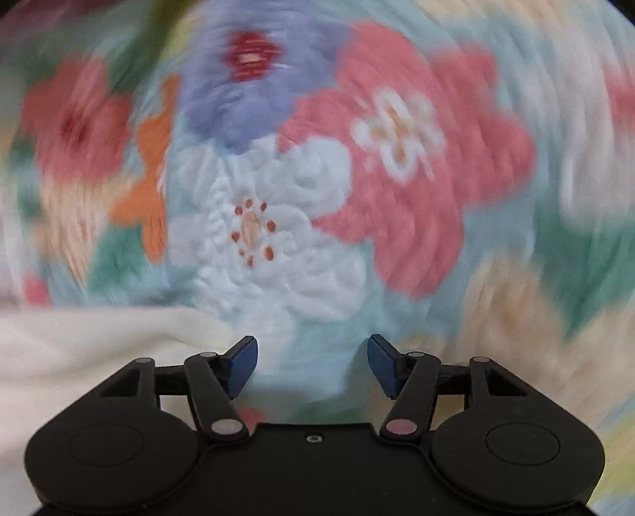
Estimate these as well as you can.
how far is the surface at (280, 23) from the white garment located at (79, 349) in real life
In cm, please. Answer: 30.6 cm
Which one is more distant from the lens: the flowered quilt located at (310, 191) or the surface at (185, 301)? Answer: the surface at (185, 301)
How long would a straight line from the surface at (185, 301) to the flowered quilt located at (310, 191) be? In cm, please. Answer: 13.5 cm
